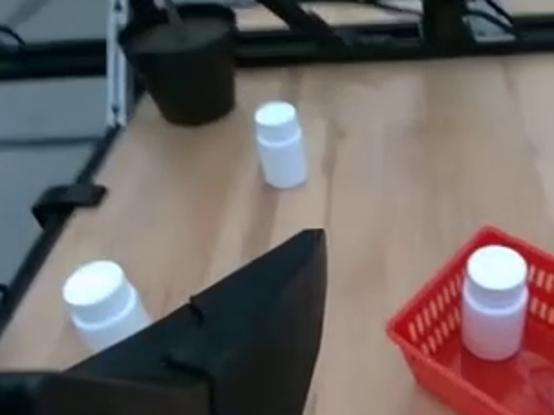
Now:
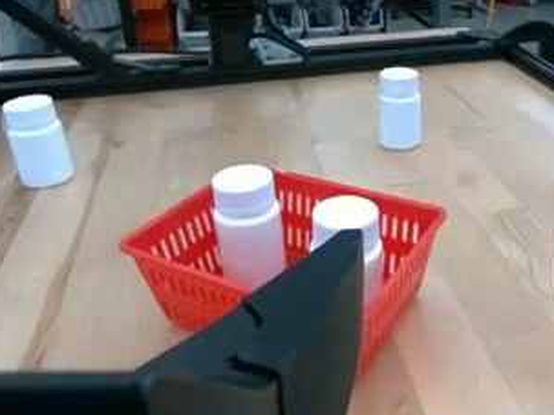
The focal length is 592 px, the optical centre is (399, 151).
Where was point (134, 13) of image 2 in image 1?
out of view
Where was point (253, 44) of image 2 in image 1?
[465, 19]
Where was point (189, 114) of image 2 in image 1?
[404, 100]
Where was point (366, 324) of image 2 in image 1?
out of view
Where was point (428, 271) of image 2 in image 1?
out of view
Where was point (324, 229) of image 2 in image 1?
out of view
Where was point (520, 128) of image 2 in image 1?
out of view
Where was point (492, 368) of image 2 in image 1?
out of view
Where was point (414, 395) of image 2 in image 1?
out of view
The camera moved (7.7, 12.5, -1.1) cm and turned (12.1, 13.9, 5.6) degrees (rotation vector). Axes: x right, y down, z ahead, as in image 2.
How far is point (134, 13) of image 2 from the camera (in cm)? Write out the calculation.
Match in image 1: out of view, so can't triangulate
Depth ~ 246.7 cm
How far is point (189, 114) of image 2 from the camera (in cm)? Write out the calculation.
Match in image 1: (404, 100)
Lens distortion: small
With the camera's turn undone = (404, 100) rotated by (-12.1, -13.9, -5.6) degrees = (258, 233)
Shift in y = 233 - 114 = 119 px
Pixels from centre = 233 - 151 = 82 px
Depth = (focal length * move down - pixels from centre * move ahead) / shift = (592 * 12.5 - 82 * (-1.1)) / 119 = (7400 - (-90.2)) / 119 = 7490.2 / 119 = 62.9 cm
